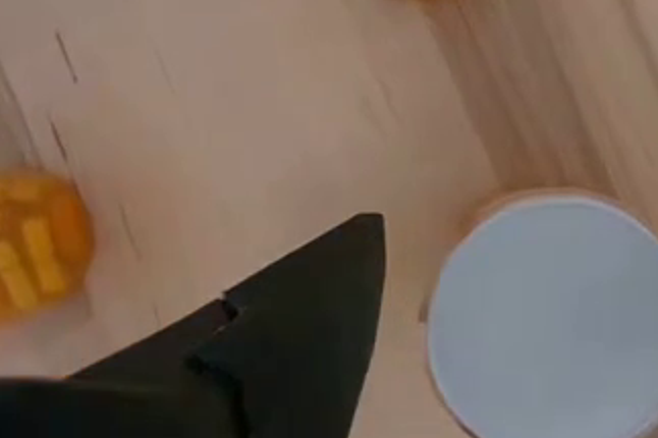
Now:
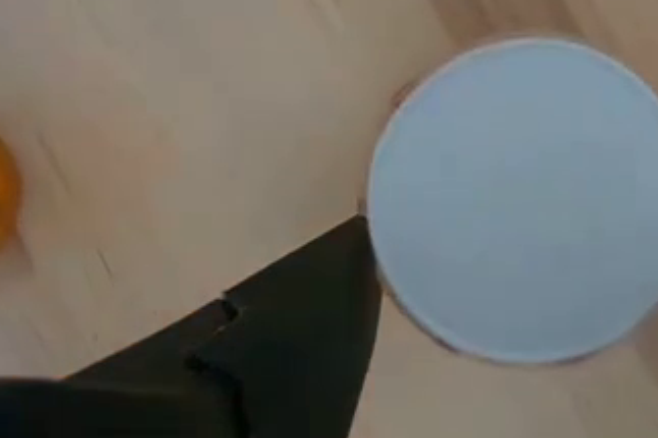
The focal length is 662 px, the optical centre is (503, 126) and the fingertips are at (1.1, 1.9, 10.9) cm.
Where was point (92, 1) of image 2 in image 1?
[183, 90]
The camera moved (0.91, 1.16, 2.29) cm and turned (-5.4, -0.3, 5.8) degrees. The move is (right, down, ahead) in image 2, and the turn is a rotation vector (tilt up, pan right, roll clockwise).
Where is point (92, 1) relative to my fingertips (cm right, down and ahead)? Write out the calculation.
Match in image 1: (183, 90)
Lens distortion: small
With the camera's turn undone = (183, 90) rotated by (5.4, 0.3, -5.8) degrees = (180, 60)
Disparity in x = 180 - 92 = 88 px
Pixels from centre = 180 - 503 = -323 px
Depth = (focal length · move right - pixels from centre · move ahead) / disparity = (662 · 0.91 - (-323) · 2.29) / 88 = (602.42 - (-739.67)) / 88 = 1342.09 / 88 = 15.3 cm
Right of the camera = (x - centre x) · depth / focal length = (92 - 503) · 15.3 / 662 = -9.5 cm
Down from the camera = (y - centre y) · depth / focal length = (1 - 126) · 15.3 / 662 = -2.9 cm
Offset = (right, down, depth) - fingertips = (-9.5, -2.9, 15.3) - (1.1, 1.9, 10.9) = (-10.6, -4.8, 4.4) cm
Between the fingers? no
